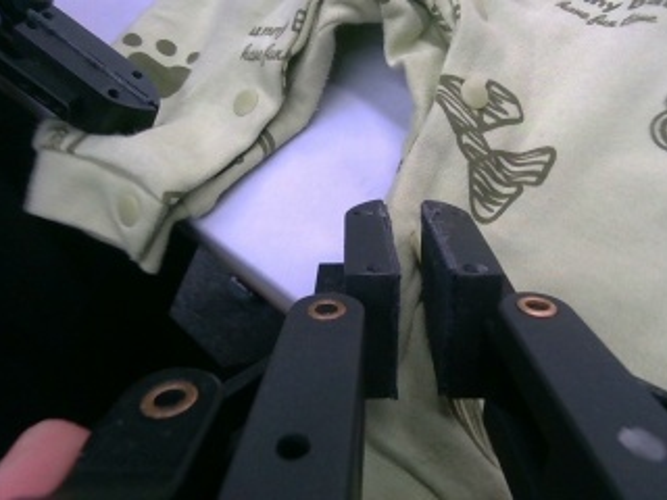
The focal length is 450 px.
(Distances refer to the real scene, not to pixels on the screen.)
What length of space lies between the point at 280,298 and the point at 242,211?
3.3 cm

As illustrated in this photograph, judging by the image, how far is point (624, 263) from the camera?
10.1 centimetres

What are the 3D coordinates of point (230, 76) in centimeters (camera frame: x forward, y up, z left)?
(15.4, 5.8, 3.4)

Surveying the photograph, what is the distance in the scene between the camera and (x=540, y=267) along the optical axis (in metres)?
0.099

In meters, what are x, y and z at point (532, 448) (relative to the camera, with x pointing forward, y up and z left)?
(0.065, -0.030, -0.030)

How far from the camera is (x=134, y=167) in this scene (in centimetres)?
12.9

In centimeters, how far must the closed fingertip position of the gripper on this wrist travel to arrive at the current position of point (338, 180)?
4.3

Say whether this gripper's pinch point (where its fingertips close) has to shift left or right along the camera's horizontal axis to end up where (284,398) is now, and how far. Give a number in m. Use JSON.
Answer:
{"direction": "left", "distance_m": 0.024}

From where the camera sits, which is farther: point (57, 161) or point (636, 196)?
point (57, 161)

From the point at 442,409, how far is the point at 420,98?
0.291ft

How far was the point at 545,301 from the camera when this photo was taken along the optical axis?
7.3 cm

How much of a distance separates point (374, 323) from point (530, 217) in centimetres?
5.3

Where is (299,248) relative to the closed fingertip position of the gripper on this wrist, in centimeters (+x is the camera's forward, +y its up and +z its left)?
(1.5, 0.7, 2.7)

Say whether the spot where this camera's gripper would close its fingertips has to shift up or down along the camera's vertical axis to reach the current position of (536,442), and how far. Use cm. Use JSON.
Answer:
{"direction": "down", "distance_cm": 2.2}

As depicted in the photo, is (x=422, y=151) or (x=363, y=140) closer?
(x=422, y=151)

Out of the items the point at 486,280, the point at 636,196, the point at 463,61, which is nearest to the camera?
the point at 486,280

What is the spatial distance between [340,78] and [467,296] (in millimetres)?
112

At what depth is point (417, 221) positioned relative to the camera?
0.111 meters

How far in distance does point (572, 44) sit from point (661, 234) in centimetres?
7.1

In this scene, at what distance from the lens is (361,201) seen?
125 millimetres

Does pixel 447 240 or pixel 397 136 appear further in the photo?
pixel 397 136

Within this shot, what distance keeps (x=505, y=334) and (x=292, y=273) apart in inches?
2.33

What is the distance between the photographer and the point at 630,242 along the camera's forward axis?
0.103 m

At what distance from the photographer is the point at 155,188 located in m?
0.126

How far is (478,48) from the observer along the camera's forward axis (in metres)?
0.132

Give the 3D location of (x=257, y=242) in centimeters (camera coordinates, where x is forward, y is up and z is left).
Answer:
(13.5, 0.2, 2.2)

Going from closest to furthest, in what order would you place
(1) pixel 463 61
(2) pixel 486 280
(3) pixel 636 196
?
(2) pixel 486 280
(3) pixel 636 196
(1) pixel 463 61
